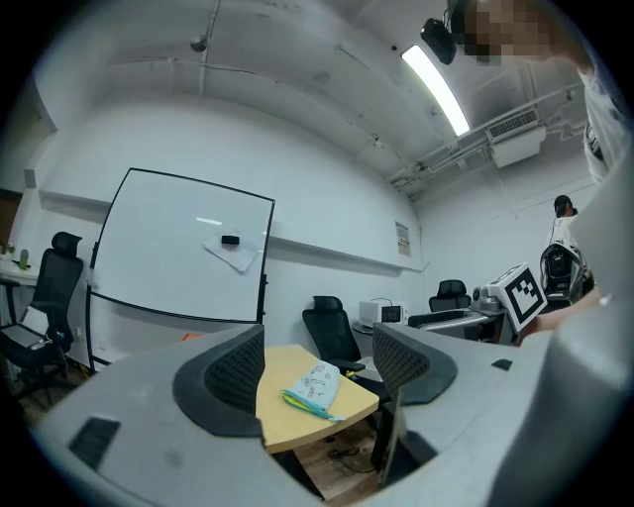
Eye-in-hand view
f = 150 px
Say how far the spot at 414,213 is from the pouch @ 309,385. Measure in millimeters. 3430 mm
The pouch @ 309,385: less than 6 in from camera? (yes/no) no
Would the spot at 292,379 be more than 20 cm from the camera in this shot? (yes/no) yes
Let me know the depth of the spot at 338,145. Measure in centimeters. 187.4 cm
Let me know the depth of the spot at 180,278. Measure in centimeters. 67.4 cm
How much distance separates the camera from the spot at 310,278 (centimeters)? 144.0 cm
